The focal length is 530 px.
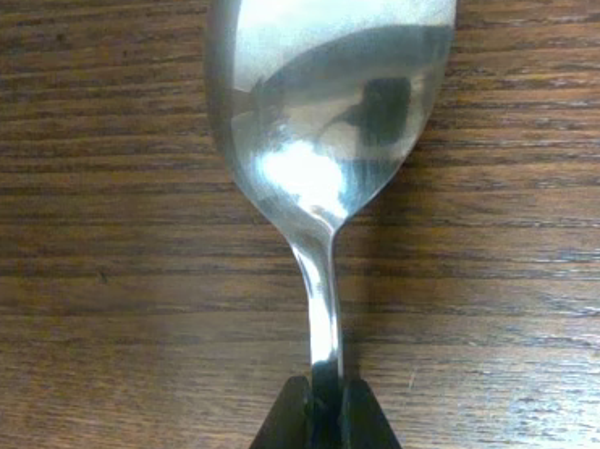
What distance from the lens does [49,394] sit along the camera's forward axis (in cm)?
11.3

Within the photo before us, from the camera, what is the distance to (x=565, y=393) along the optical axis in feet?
0.297

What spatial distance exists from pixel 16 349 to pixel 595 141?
118 mm

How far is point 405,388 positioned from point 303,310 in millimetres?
24

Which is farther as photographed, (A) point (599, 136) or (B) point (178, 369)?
(B) point (178, 369)

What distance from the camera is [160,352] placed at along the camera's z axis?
0.105 metres

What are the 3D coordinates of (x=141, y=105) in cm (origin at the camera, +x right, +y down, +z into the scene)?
(-2.9, -2.2, 9.6)

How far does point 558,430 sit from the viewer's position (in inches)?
3.63

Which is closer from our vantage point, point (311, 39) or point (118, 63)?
point (311, 39)

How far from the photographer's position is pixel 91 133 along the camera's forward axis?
99 mm

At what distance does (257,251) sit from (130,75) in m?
0.039

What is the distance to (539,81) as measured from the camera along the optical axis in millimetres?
82

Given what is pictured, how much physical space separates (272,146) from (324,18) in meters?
0.020

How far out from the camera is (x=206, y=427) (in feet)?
0.350

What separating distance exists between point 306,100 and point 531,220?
4.3cm

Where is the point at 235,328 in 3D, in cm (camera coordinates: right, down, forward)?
(-1.2, 2.0, 10.1)

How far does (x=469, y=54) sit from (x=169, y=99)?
2.07 inches

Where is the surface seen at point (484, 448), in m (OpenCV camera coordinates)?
(0.034, 0.041, 0.096)

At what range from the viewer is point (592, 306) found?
0.087m

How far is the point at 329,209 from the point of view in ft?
0.263

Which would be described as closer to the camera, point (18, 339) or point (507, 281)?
point (507, 281)
